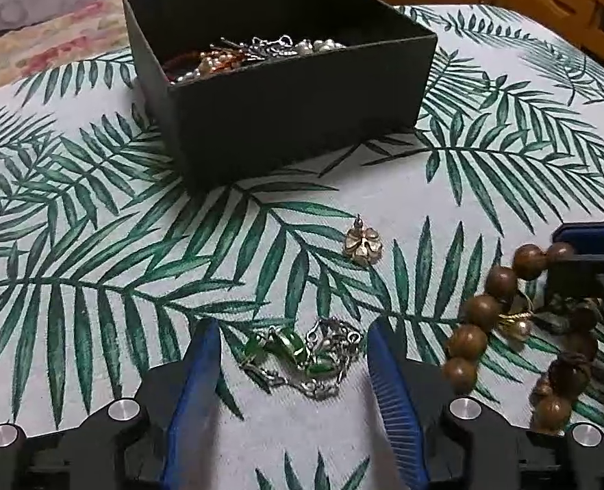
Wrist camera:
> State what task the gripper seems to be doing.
Picking up jewelry, likely to put it in the box
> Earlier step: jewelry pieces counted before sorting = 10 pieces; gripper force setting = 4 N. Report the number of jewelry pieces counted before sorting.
10 pieces
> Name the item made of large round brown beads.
A beaded bracelet or necklace
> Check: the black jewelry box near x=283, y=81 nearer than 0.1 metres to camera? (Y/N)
N.
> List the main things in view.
Dark open box with jewelry, flower-shaped charm, silver chain with green pieces, brown beads, leaf-print cloth, gripper jaws
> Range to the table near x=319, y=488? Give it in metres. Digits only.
0.111
